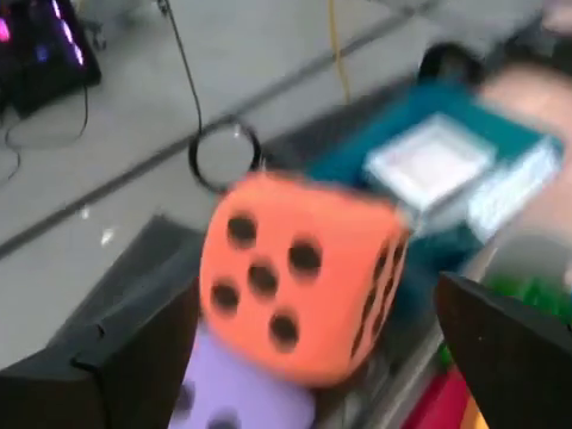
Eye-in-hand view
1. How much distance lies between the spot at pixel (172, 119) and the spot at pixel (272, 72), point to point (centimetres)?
60.0 centimetres
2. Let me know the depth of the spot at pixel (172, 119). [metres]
1.826 metres
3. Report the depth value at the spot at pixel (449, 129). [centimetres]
34.5 centimetres
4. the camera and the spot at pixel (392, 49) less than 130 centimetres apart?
no
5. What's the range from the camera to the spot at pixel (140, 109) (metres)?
1.897 metres
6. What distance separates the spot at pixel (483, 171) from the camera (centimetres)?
30.6 centimetres
